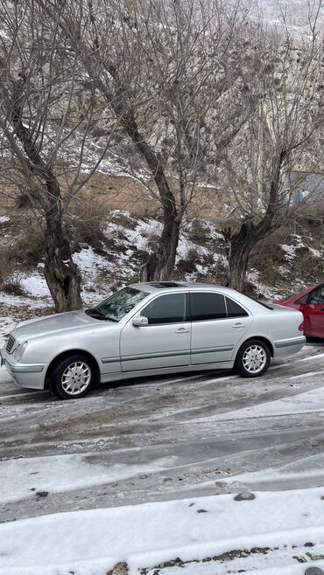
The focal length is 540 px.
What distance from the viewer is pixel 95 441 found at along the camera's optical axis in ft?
17.5

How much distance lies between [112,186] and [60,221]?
6551 mm

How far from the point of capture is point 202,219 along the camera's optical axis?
83.4 ft

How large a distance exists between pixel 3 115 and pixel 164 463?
7.13 m

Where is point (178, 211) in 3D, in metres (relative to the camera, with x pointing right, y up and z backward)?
(0.40, 1.89, -13.38)

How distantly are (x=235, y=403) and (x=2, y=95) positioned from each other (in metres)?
6.34

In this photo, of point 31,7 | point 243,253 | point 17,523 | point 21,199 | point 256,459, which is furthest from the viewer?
point 243,253

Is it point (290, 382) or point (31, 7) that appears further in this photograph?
point (31, 7)

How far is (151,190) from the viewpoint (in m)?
12.3

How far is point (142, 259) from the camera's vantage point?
71.2 ft

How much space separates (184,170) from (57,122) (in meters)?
2.97

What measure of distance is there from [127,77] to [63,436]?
8097 millimetres

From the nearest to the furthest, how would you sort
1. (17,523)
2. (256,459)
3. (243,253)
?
(17,523), (256,459), (243,253)

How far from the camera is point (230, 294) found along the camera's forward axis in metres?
8.07

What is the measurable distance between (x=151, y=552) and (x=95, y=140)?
1025cm

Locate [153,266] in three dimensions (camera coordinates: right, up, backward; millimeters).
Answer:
(-210, 542, -13562)

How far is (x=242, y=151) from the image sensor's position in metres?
14.9

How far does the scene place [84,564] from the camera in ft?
10.5

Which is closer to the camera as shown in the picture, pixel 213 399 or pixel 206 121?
pixel 213 399

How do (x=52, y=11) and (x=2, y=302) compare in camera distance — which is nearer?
(x=52, y=11)

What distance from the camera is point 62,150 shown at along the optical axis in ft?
41.7

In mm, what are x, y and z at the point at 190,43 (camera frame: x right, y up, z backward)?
(649, 5578, -12227)

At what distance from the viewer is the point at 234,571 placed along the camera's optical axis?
3.15 m
